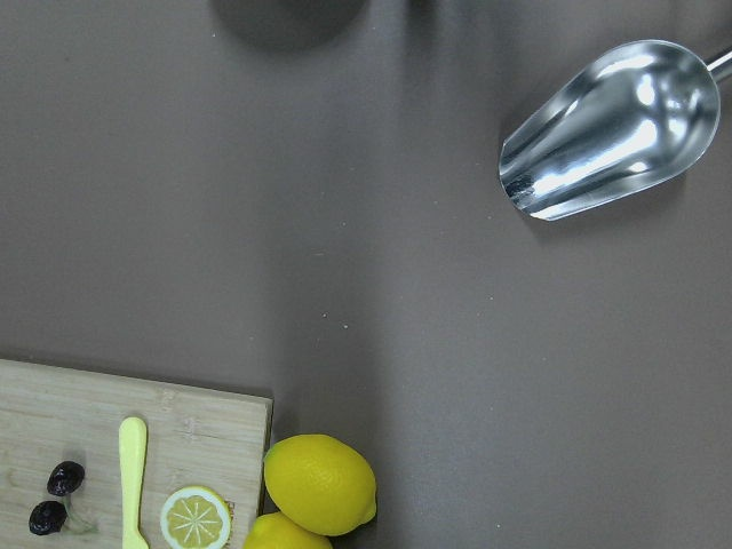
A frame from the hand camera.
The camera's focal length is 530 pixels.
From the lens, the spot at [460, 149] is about 418 mm away.
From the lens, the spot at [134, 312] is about 452 mm away.
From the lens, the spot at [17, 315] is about 464 mm away.
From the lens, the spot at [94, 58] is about 451 mm away.
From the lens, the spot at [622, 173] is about 380 mm away.
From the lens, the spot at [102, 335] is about 456 mm away.
